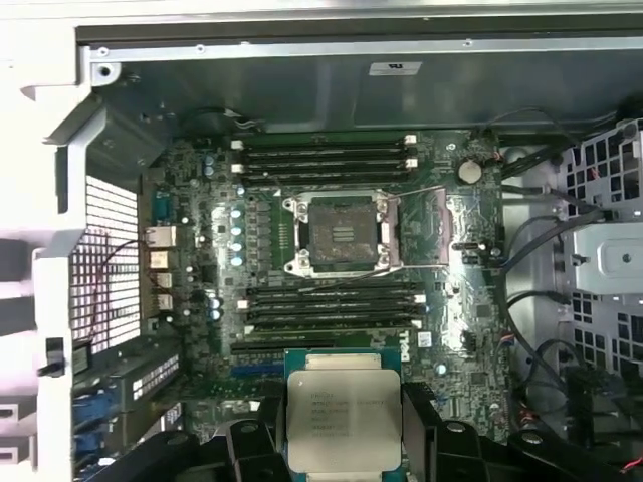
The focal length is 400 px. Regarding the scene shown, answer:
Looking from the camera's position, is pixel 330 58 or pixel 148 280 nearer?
pixel 330 58

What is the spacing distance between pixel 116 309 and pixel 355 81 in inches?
8.84

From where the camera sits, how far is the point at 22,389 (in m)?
0.353

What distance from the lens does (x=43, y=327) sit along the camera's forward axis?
19.6 cm

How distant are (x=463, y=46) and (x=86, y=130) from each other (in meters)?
0.207

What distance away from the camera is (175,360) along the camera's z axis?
0.327 meters

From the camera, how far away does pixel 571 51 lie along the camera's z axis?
0.209m

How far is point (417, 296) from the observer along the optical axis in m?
0.333

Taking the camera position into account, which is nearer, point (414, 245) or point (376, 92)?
point (376, 92)

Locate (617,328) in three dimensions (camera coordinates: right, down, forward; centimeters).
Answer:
(22.9, 6.4, 30.4)

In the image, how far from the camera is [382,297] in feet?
1.142

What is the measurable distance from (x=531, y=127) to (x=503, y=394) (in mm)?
242

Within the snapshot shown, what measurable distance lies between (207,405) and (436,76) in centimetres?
31.6

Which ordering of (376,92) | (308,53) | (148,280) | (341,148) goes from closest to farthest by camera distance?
(308,53) < (376,92) < (148,280) < (341,148)

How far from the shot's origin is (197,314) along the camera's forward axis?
1.140ft

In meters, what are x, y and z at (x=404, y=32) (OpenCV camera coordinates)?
(0.043, -0.111, 0.205)

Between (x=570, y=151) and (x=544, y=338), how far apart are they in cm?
17.3

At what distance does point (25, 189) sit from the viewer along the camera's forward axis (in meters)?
0.364

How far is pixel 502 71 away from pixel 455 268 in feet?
0.548

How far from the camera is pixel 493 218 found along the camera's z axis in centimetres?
35.4

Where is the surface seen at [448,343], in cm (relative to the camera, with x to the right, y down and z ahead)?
(11.2, 8.6, 34.9)

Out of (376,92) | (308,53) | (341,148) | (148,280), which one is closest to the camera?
(308,53)

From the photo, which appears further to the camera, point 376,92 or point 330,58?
point 376,92
